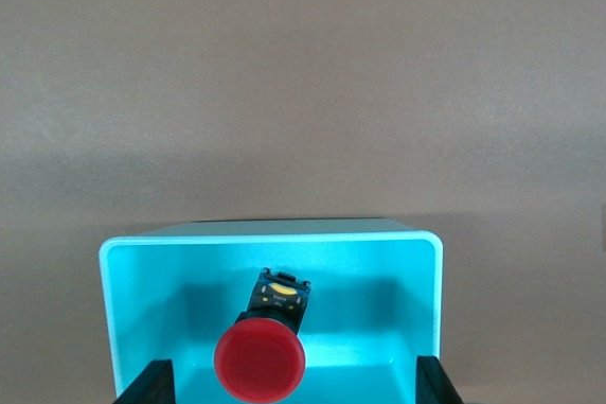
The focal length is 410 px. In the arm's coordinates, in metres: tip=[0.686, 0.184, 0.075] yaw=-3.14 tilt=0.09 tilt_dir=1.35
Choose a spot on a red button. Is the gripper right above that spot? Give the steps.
Red button: at (259, 361)
Spot straight below the gripper: (298, 360)
Offset right in the image: about -0.016 m
Offset up in the image: about 0.000 m
Image right, in the arm's axes = (cos(yaw), sin(yaw)) = (cos(-3.14), sin(-3.14)) = (-1.000, -0.002)
Image up, in the arm's axes = (-sin(yaw), cos(yaw)) = (0.002, -1.000)
Move = offset right * image right + offset up * image up = -0.016 * (-1.000, -0.002) + 0.000 * (0.002, -1.000) = (0.016, 0.000) m
Goal = tip + move = (0.686, 0.184) + (0.016, 0.000) = (0.702, 0.184) m
Distance to move = sqrt(0.016^2 + 0.000^2) = 0.016 m
Lined up (within 0.02 m)? 0.016 < 0.02, so yes
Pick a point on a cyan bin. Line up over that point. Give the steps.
Cyan bin: at (271, 238)
Spot straight below the gripper: (298, 360)
Offset right in the image: about -0.011 m
Offset up in the image: about 0.049 m
Image right, in the arm's axes = (cos(yaw), sin(yaw)) = (cos(-3.14), sin(-3.14)) = (-1.000, -0.002)
Image up, in the arm's axes = (-sin(yaw), cos(yaw)) = (0.002, -1.000)
Move = offset right * image right + offset up * image up = -0.011 * (-1.000, -0.002) + 0.049 * (0.002, -1.000) = (0.011, -0.049) m
Goal = tip + move = (0.686, 0.184) + (0.011, -0.049) = (0.697, 0.135) m
Distance to move = sqrt(0.011^2 + (-0.049)^2) = 0.050 m
Lined up before the move (within 0.02 m)? 0.050 >= 0.02, so no
